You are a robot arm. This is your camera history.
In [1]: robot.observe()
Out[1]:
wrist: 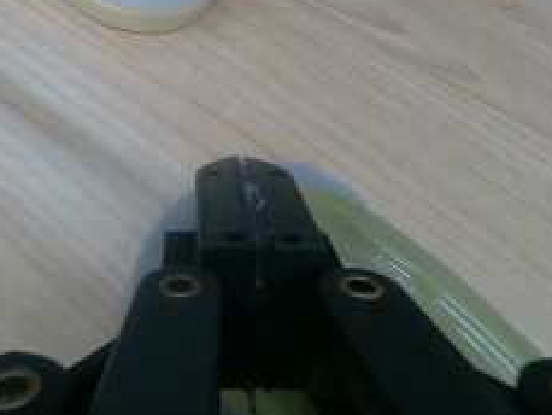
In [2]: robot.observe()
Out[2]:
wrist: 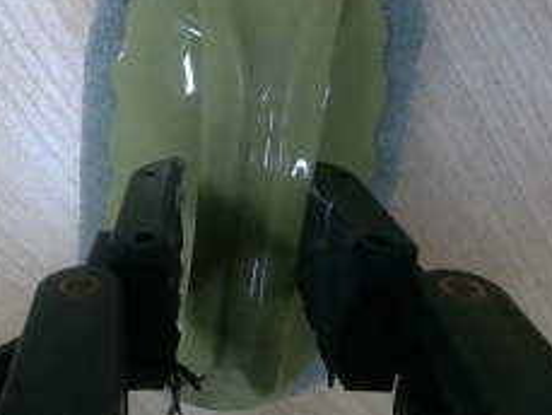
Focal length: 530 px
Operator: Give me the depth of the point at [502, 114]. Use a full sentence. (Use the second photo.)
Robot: The z-distance from the camera to the point at [502, 114] is 15.5 cm.
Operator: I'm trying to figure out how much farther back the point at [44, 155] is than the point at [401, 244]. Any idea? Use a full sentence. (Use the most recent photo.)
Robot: Behind the point at [401, 244], at a greater camera distance, sits the point at [44, 155], by 6.5 cm.
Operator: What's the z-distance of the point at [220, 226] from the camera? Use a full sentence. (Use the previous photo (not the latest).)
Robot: Looking through the camera, the point at [220, 226] is about 8.8 cm away.
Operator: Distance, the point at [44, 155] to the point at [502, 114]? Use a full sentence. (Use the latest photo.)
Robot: The vector from the point at [44, 155] to the point at [502, 114] has a length of 12.9 cm.
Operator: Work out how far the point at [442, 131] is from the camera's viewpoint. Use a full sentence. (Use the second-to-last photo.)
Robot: The photo places the point at [442, 131] at a depth of 21.2 cm.
